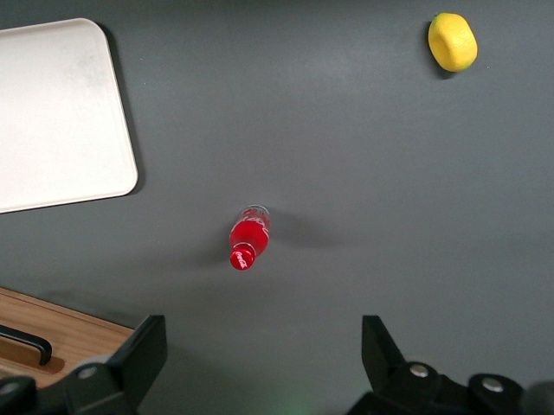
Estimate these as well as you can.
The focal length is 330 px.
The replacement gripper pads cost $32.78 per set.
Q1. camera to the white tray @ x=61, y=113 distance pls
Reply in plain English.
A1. The camera sees the white tray @ x=61, y=113 at a depth of 0.531 m.

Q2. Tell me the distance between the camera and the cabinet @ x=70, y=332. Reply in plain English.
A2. Looking through the camera, the cabinet @ x=70, y=332 is about 0.552 m away.

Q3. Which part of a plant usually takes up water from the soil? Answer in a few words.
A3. The roots

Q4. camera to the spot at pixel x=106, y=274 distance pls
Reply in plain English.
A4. From the lens, the spot at pixel x=106, y=274 is about 0.586 m away.

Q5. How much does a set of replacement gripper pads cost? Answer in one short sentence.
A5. A set of replacement gripper pads costs $32.78.

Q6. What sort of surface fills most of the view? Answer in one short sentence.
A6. Most of the view is a plain, smooth grey surface.

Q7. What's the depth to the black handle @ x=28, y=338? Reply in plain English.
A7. Relative to the camera, the black handle @ x=28, y=338 sits at a depth of 0.477 m.

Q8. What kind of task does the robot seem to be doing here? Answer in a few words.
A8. Picking up tabletop objects

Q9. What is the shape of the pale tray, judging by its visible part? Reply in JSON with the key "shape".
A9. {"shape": "rectangular with rounded corners"}

